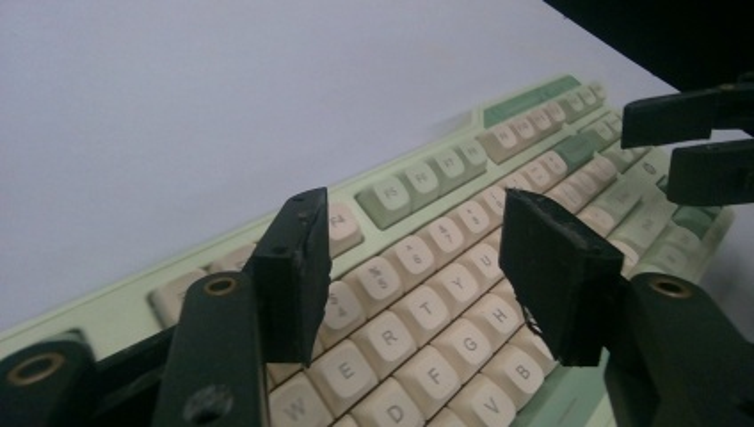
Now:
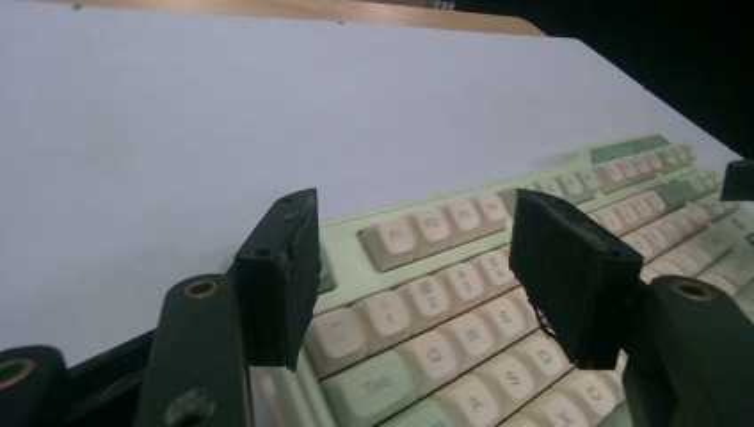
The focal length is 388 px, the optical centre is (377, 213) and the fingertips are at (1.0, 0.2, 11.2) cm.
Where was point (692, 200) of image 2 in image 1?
[599, 150]
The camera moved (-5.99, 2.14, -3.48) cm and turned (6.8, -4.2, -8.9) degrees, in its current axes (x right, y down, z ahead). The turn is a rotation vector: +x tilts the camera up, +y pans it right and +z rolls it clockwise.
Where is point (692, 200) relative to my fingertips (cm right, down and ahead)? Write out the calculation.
Same point in image 1: (599, 150)
Lens distortion: small
Without the rotation = (599, 150) rotated by (-6.8, 4.2, 8.9) degrees = (641, 233)
Shift in x = 641 - 692 = -51 px
Pixels from centre = 641 - 377 = 264 px
Depth = (focal length · move right - pixels from centre · move ahead) / shift = (388 · (-5.99) - 264 · (-3.48)) / (-51) = (-2324.12 - (-918.72)) / (-51) = -1405.4 / (-51) = 27.6 cm
Right of the camera ≈ 22.8 cm
Down from the camera ≈ -1.0 cm
Offset = (right, down, depth) - fingertips = (22.8, -1.0, 27.6) - (1.0, 0.2, 11.2) = (21.8, -1.2, 16.4) cm
Between the fingers? no
